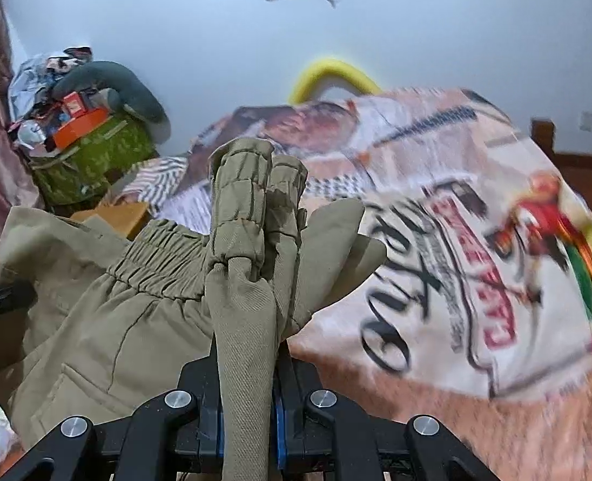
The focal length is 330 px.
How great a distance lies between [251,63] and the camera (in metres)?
1.308

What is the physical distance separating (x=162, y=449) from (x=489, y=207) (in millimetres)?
464

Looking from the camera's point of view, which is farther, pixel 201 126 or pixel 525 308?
pixel 201 126

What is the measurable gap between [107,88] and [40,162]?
0.518m

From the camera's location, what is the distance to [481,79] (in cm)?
113.2

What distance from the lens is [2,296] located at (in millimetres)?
179

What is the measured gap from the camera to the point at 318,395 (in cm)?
7.8

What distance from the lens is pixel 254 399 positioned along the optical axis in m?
0.080

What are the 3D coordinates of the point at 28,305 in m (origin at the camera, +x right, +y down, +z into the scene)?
(-0.206, 0.050, 0.195)

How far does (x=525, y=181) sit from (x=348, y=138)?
1.113ft

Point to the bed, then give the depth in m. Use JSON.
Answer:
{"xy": [470, 274], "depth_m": 0.327}

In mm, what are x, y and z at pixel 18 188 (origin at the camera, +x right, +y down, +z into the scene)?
(-1468, -307, 1316)

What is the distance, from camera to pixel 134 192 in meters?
0.904

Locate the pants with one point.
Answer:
(243, 285)

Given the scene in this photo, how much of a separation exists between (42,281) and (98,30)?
1.709m

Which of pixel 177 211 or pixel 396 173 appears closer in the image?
pixel 396 173

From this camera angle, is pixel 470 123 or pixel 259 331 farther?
pixel 470 123

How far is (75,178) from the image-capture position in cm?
134.5

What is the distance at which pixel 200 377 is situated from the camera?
8.5 cm
